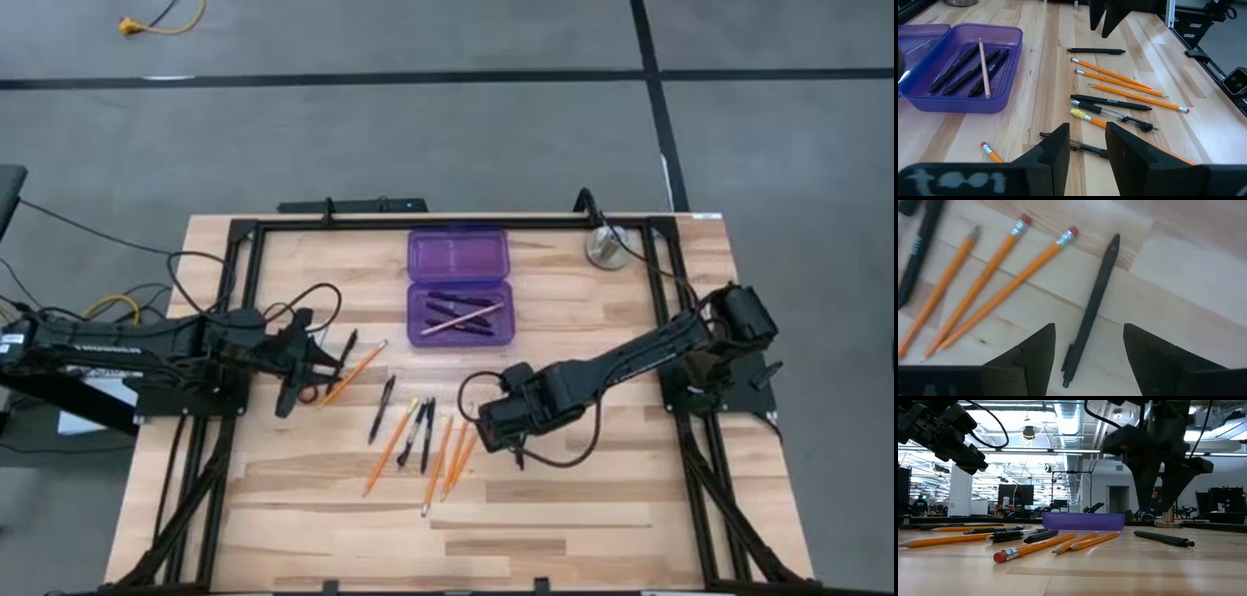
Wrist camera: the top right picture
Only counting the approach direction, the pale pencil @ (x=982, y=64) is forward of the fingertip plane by 225 millimeters.
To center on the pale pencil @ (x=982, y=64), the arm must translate left.
